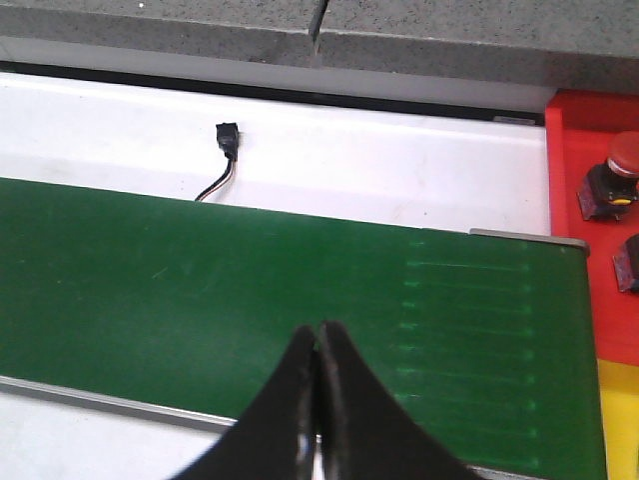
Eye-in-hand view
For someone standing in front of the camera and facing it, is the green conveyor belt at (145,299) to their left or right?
Right.
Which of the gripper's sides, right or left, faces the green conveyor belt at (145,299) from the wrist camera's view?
Left.
